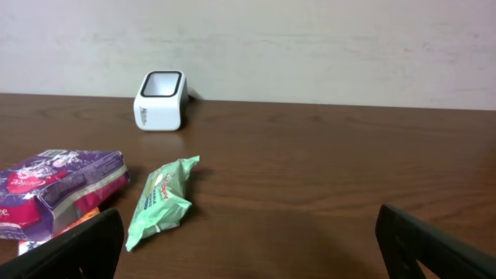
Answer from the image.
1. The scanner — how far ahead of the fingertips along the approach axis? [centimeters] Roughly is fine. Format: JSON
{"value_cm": 37}
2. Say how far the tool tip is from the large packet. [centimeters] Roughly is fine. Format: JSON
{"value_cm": 25}
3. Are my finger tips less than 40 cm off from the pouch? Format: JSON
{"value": true}
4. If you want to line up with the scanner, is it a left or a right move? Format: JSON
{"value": "left"}
